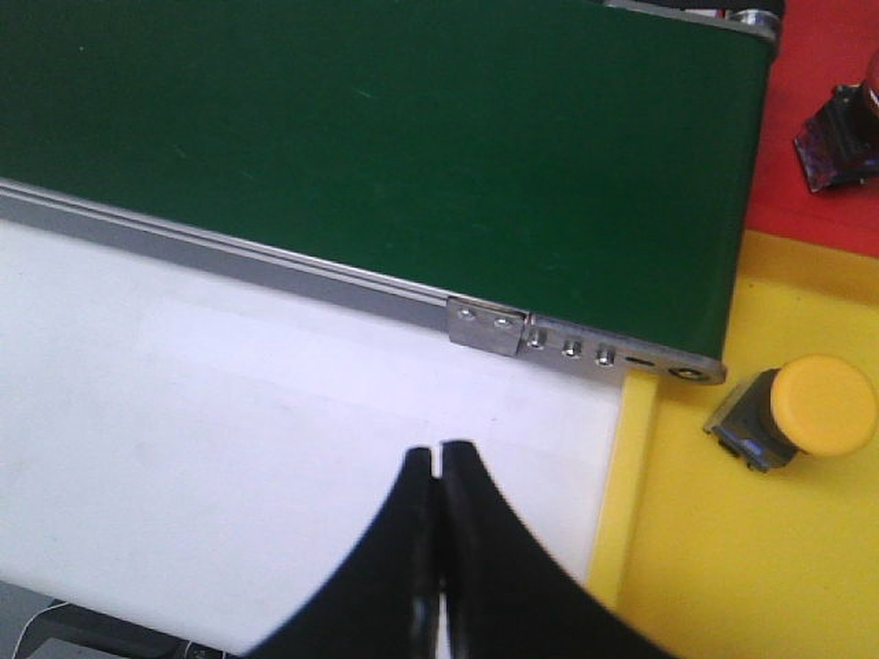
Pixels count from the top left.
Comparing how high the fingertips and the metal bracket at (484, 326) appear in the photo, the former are lower.
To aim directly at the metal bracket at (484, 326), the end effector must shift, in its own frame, down.
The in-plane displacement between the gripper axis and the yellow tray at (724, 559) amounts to 12.5 cm right and 13.9 cm down.
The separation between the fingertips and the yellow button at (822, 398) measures 19.5 cm.
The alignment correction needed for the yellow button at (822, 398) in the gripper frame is 13.9 cm right and 4.7 cm down.
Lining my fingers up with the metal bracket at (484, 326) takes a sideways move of 1.7 cm right.
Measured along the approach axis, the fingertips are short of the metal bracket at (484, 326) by 17.4 cm.
